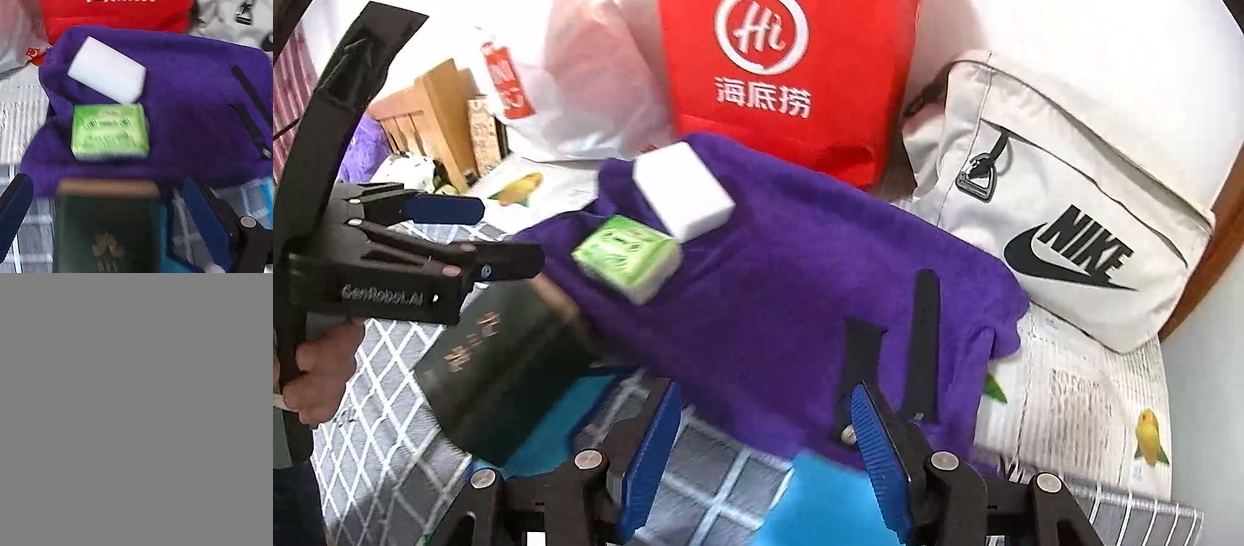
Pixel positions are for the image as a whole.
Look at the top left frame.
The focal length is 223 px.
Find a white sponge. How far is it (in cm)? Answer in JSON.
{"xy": [107, 74], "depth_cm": 24.8}
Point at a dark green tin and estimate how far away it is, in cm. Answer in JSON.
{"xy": [107, 256], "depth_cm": 13.3}
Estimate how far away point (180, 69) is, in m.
0.310
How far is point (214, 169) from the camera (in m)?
0.196
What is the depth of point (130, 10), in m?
0.292
